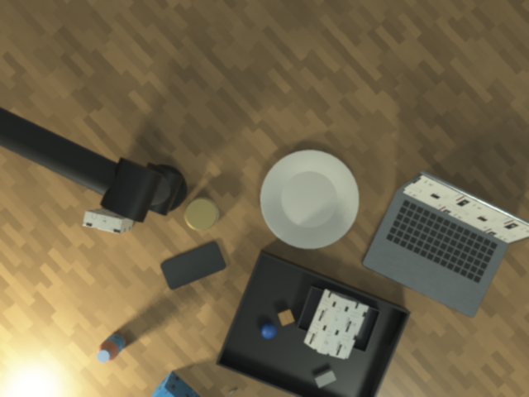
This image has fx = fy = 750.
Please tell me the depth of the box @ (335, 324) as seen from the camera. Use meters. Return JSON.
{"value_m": 1.82}
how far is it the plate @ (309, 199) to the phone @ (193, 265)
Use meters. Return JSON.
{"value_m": 0.34}
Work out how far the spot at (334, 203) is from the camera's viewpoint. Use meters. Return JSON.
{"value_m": 1.91}
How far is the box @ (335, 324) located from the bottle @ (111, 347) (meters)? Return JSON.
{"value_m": 0.55}
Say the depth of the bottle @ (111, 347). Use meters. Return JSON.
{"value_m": 1.80}
